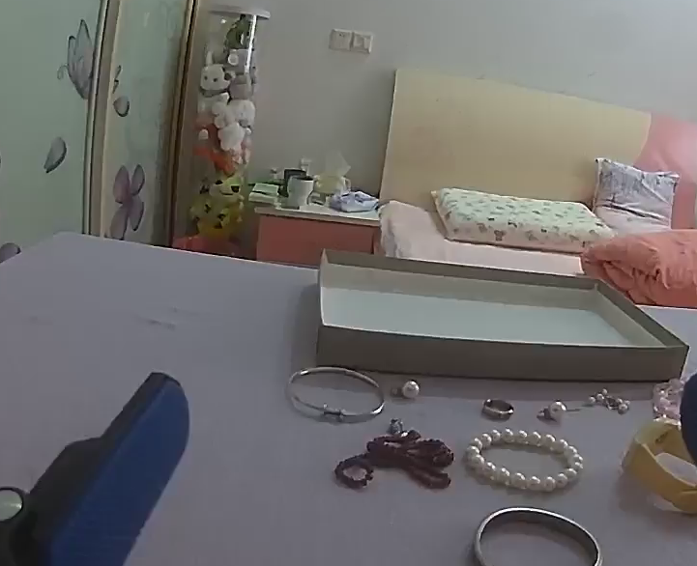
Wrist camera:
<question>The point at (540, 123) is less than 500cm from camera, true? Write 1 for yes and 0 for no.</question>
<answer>1</answer>
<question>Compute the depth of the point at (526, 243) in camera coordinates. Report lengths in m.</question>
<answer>2.062m</answer>
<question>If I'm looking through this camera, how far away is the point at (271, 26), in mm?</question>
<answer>2309mm</answer>
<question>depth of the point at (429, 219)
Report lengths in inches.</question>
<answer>89.3in</answer>
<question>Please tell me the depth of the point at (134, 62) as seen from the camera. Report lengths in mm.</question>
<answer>1750mm</answer>
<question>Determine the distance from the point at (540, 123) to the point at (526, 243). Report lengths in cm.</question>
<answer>66.2cm</answer>
